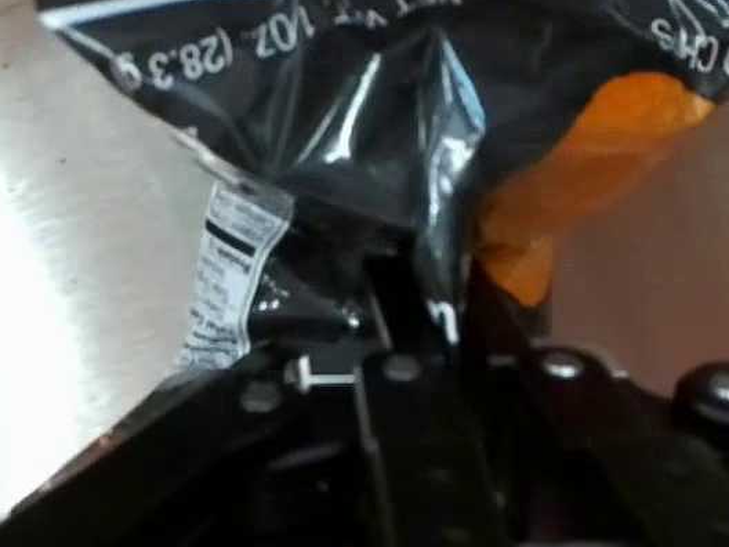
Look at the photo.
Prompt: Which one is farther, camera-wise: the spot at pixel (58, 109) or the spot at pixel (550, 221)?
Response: spot at pixel (58, 109)

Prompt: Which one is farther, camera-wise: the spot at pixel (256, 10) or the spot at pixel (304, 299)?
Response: spot at pixel (304, 299)

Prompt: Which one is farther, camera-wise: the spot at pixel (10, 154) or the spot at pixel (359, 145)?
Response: spot at pixel (10, 154)

